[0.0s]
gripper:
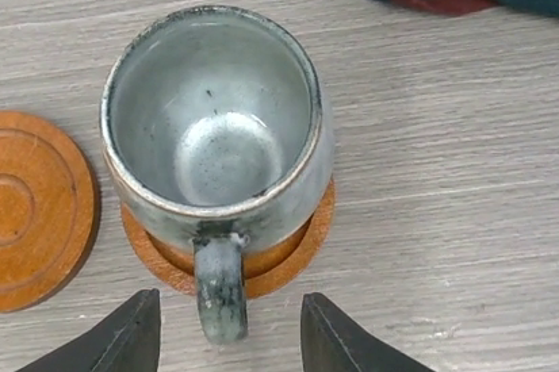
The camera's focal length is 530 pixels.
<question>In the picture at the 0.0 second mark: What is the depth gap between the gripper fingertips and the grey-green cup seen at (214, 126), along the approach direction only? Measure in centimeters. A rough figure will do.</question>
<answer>13</answer>
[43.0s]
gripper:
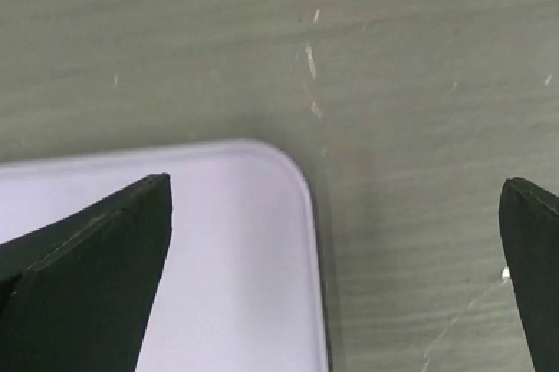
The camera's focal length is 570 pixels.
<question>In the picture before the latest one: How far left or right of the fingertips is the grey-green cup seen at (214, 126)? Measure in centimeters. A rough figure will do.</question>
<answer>left: 1</answer>
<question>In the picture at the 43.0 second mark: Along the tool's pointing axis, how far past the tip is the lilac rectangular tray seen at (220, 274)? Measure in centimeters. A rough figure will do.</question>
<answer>4</answer>
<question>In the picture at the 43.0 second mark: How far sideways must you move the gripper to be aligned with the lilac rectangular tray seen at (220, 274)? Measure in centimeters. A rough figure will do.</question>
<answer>left: 6</answer>
